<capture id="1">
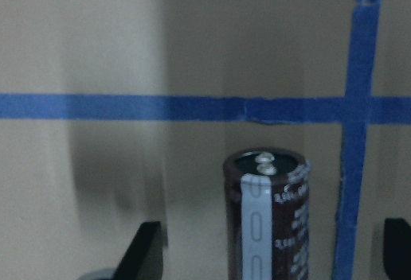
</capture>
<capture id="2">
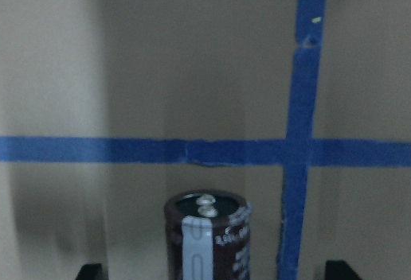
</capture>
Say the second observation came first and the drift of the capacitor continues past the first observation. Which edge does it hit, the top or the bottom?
The top.
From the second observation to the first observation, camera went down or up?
Down.
